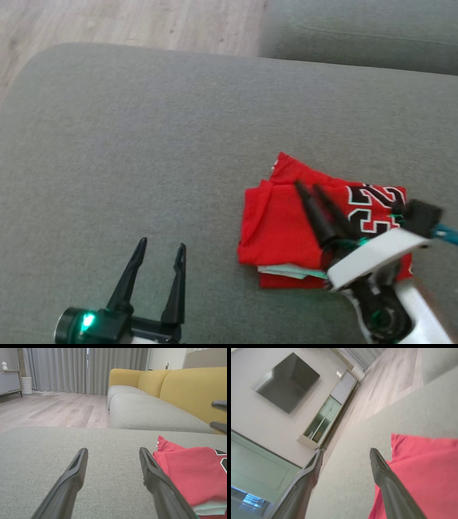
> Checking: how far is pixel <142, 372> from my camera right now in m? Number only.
2.65
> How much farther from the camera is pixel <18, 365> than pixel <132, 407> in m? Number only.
1.91
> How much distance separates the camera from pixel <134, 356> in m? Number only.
3.30
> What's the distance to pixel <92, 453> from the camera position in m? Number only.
0.30
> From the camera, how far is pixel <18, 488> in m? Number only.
0.20
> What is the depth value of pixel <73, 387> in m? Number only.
3.54
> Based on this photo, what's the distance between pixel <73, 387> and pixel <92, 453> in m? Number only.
3.64
